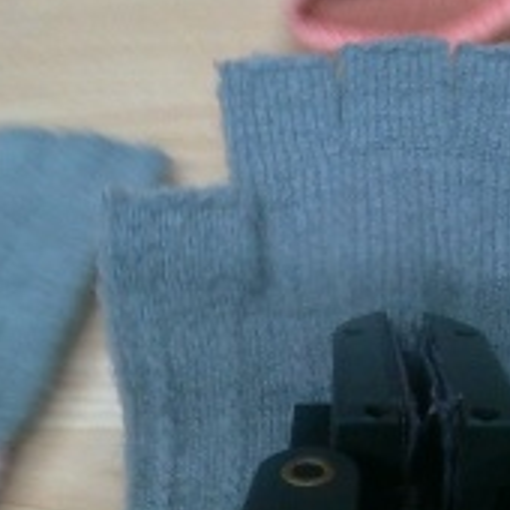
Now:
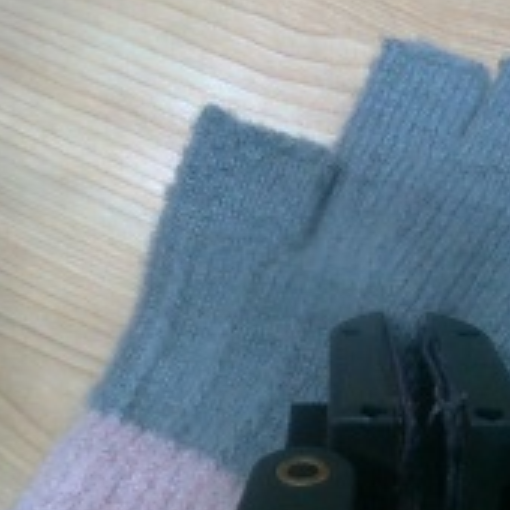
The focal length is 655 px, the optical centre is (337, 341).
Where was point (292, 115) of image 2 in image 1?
out of view
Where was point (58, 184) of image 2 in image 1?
out of view
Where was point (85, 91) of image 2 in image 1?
out of view
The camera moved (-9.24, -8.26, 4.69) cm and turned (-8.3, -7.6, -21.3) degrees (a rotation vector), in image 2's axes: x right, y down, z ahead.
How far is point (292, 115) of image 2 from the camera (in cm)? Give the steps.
Match in image 1: out of view, so can't triangulate
Estimated depth ≈ 18.8 cm
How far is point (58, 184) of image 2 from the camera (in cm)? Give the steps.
Match in image 1: out of view, so can't triangulate
Estimated depth ≈ 18.5 cm
